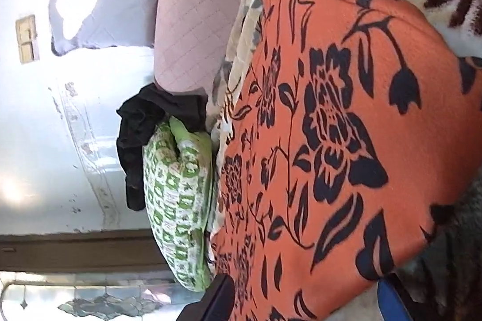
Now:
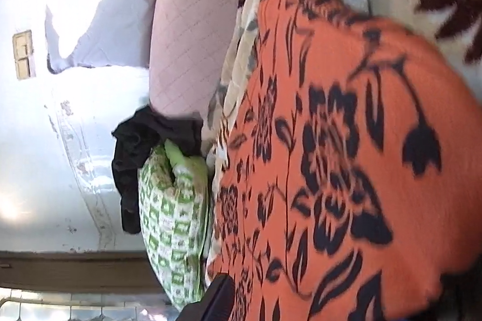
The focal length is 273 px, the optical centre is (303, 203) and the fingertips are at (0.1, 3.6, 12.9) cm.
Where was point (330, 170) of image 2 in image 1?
[329, 124]
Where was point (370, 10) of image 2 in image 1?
out of view
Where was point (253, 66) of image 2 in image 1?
[257, 40]
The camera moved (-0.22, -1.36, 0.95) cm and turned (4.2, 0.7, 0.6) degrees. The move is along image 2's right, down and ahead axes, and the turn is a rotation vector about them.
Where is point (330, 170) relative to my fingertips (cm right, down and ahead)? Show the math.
In image 1: (329, 124)
Lens distortion: too large to triangulate
Estimated depth: about 11.3 cm
Right of the camera = (x - centre x) * depth / focal length = (330 - 303) * 11.3 / 273 = 1.1 cm
Down from the camera = (y - centre y) * depth / focal length = (170 - 203) * 11.3 / 273 = -1.4 cm
Offset = (right, down, depth) - fingertips = (1.1, -1.4, 11.3) - (0.1, 3.6, 12.9) = (1.0, -5.0, -1.6) cm
Between the fingers? no
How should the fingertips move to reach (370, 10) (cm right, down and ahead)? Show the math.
In image 1: out of view, so can't triangulate
Estimated depth: about 11.9 cm
Right of the camera: about 3.7 cm
Down from the camera: about -10.6 cm
Offset = (right, down, depth) - fingertips = (3.7, -10.6, 11.9) - (0.1, 3.6, 12.9) = (3.6, -14.2, -1.0) cm
Between the fingers? no
